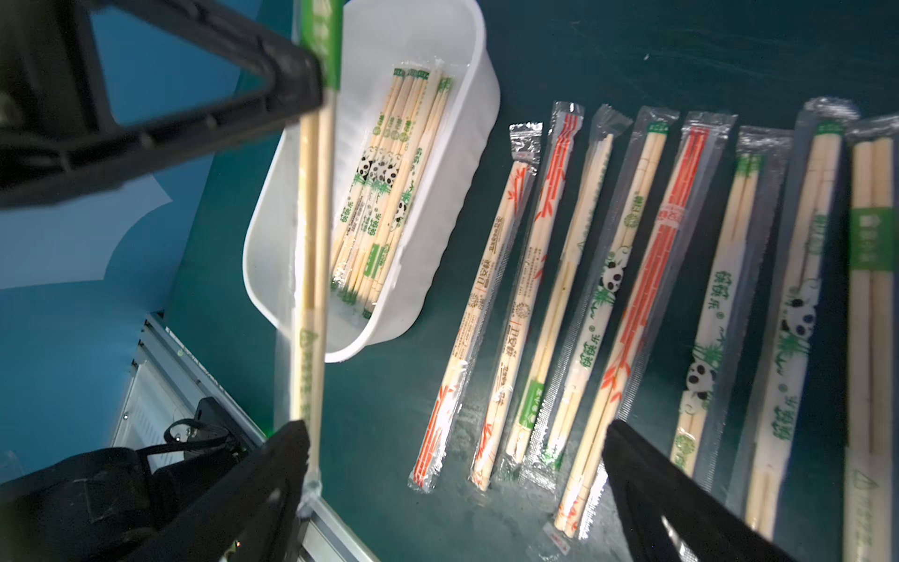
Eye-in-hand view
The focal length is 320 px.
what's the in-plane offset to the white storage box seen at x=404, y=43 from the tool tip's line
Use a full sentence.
To face the white storage box head-on, the hand should translate 4.4 cm left and 13.1 cm up.
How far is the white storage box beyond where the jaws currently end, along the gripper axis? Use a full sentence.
Looking down the gripper's axis, the fingertips are behind the white storage box by 28.7 cm.
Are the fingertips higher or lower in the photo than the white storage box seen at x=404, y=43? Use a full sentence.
In the photo, the fingertips appear lower than the white storage box seen at x=404, y=43.
